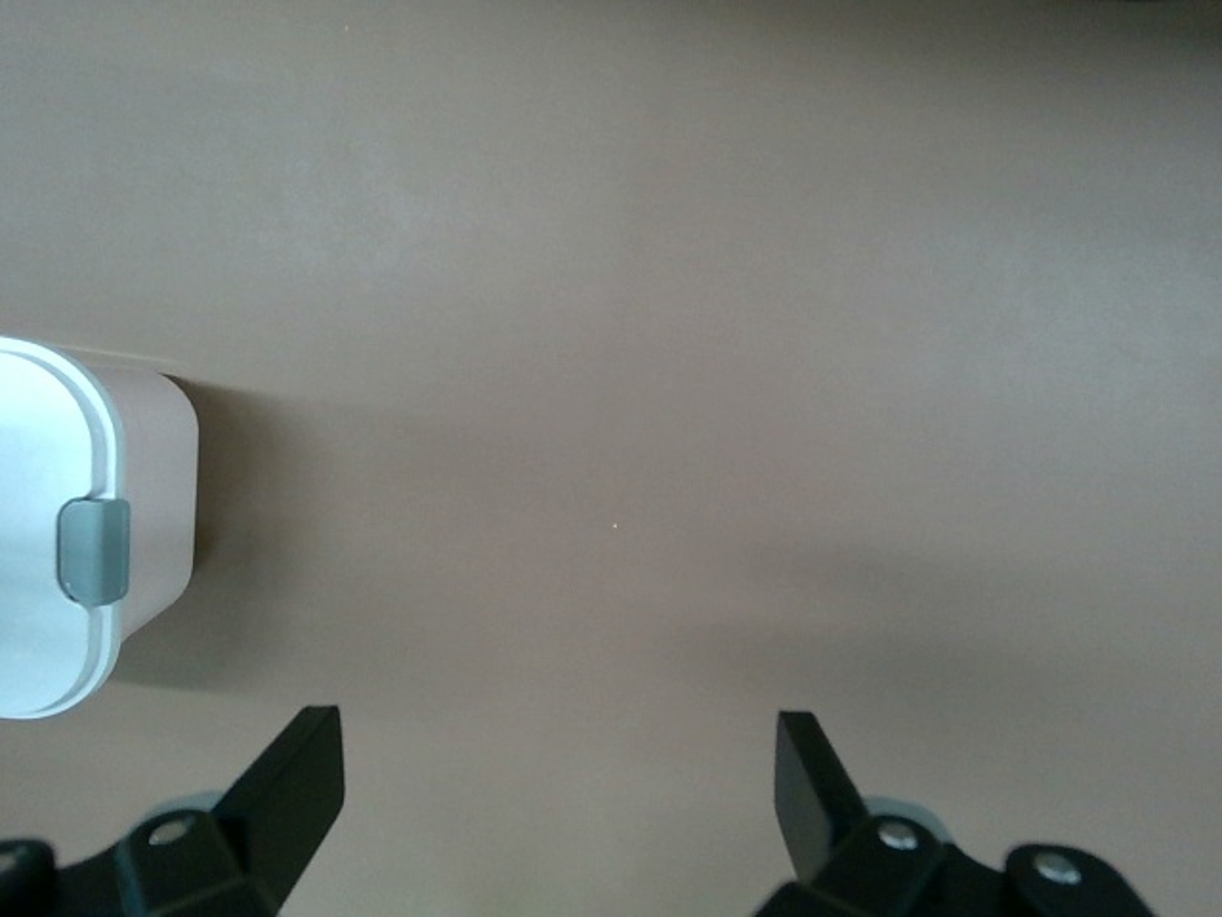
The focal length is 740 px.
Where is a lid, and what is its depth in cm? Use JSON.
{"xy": [65, 520], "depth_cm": 44.2}
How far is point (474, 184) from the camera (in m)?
0.554
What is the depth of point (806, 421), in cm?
58.0
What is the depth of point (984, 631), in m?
0.607
